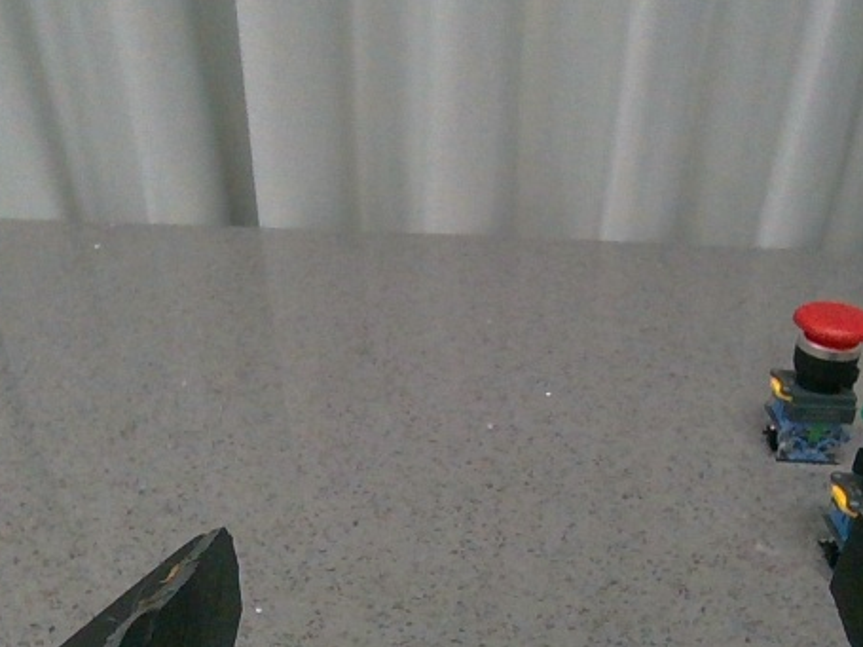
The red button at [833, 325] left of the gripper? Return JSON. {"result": false}
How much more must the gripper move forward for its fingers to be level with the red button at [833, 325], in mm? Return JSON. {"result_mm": 243}
